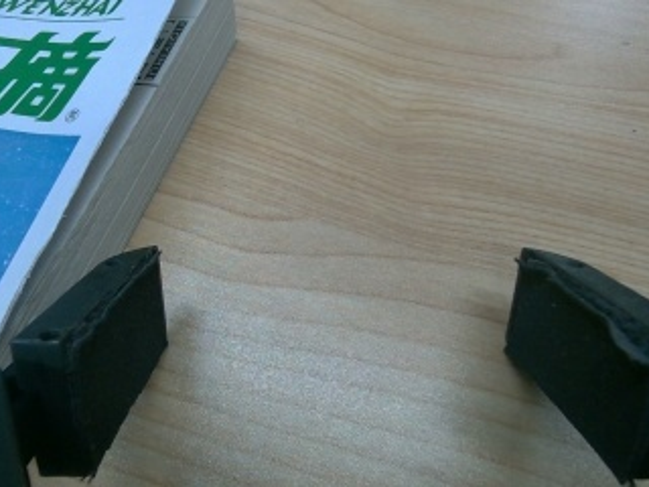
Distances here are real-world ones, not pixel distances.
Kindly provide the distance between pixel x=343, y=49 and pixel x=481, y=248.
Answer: about 8.2 centimetres
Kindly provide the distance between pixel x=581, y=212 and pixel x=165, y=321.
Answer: about 11.2 centimetres
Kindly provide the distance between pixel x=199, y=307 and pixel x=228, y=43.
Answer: about 8.9 centimetres
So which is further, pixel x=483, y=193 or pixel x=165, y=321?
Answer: pixel x=483, y=193
